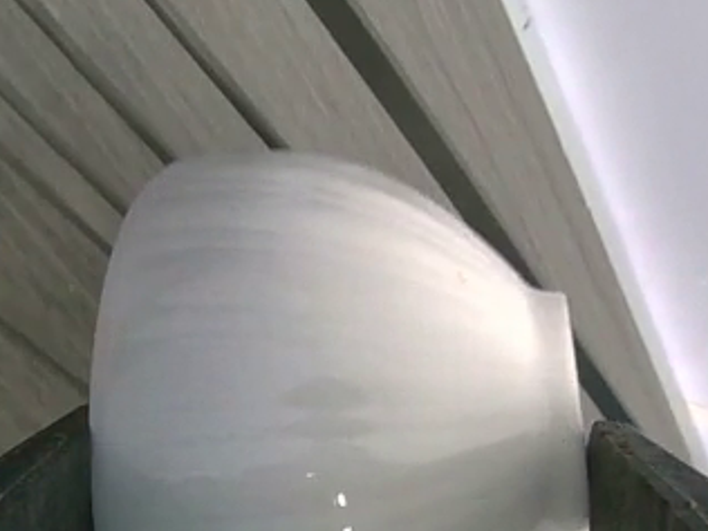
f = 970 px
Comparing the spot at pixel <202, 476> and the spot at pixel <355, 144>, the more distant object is the spot at pixel <355, 144>.
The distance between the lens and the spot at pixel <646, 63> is 39.3 cm.
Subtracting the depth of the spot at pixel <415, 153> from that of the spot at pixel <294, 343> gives -21.9 cm.
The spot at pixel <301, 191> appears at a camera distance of 14.0 cm.
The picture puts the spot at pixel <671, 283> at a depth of 47.3 cm.
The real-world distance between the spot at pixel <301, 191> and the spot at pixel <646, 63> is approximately 29.2 cm.
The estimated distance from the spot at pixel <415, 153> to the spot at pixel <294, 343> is 22.6 cm.
